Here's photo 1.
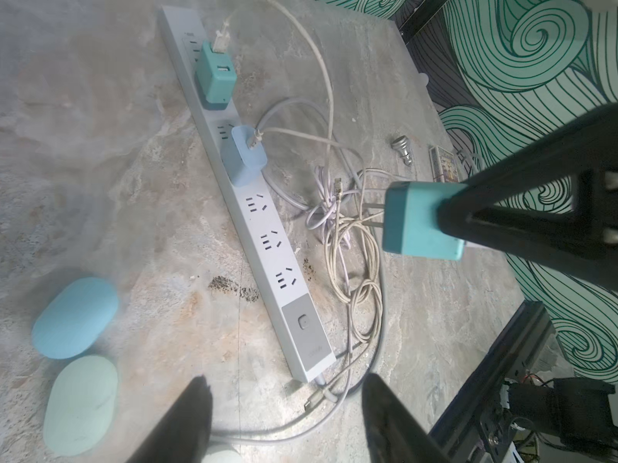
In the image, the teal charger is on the left.
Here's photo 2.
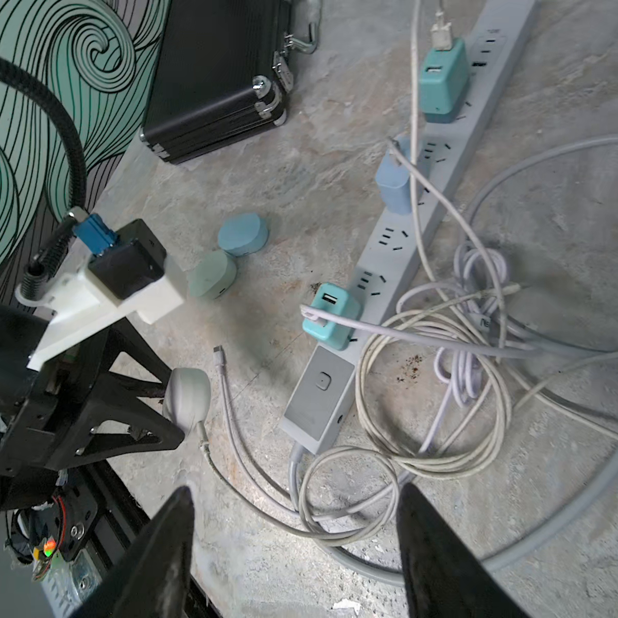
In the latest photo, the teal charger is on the right.
